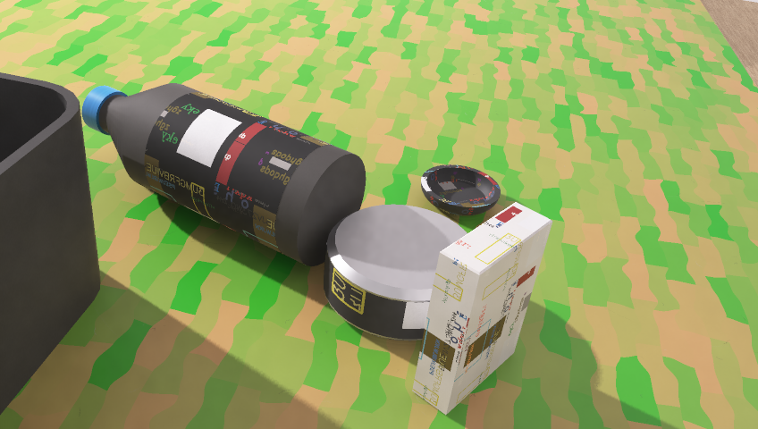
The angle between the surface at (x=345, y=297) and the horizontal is 90°.
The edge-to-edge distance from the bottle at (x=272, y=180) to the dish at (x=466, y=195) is 2 in.
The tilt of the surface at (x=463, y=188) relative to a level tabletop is 1°.
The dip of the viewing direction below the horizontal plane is 34°.
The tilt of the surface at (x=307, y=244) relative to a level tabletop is 90°.
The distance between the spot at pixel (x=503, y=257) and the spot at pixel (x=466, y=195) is 8 in.
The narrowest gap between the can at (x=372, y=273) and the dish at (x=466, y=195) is 2 in.
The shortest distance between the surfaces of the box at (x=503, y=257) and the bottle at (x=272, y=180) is 4 in.
